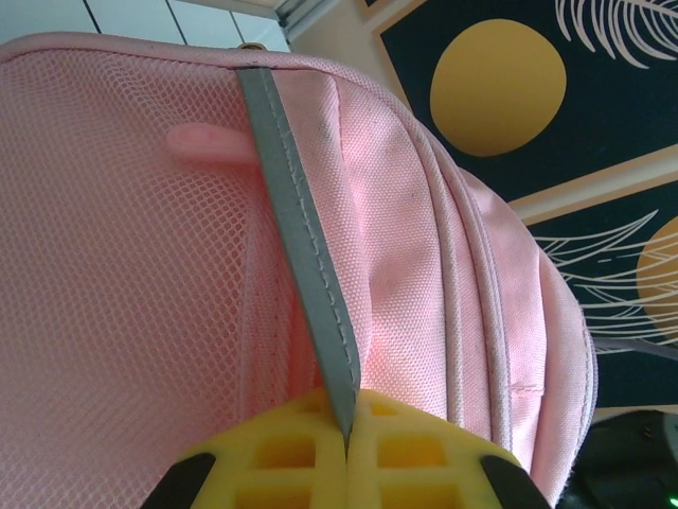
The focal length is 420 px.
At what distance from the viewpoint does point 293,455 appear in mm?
72

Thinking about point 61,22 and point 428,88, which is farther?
point 428,88

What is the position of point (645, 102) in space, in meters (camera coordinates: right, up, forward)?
(0.371, 0.186, 0.498)

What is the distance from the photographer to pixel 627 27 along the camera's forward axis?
48.5cm

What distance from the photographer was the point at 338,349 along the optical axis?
0.262ft

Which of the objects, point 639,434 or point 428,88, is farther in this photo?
point 428,88

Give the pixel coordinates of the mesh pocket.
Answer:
(117, 244)

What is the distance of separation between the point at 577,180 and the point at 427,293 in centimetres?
54.2

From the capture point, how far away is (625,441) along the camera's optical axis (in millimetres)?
270

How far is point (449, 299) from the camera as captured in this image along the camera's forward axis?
12.8cm

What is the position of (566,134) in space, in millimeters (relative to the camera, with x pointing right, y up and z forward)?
(304, 163, 552)

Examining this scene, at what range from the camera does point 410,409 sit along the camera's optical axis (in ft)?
0.258

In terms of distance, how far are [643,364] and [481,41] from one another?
0.501 m

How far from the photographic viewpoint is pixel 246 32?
563 millimetres

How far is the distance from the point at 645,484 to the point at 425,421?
0.274 meters

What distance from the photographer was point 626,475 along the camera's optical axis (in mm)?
263

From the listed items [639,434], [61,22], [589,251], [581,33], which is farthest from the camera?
[589,251]
